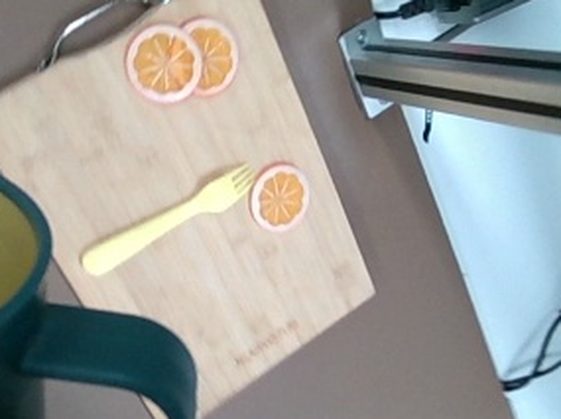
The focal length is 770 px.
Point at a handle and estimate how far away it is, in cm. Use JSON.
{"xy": [134, 239], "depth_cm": 60.2}
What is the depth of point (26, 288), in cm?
11.6
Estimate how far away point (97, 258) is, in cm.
59.3
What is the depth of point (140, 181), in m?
0.59
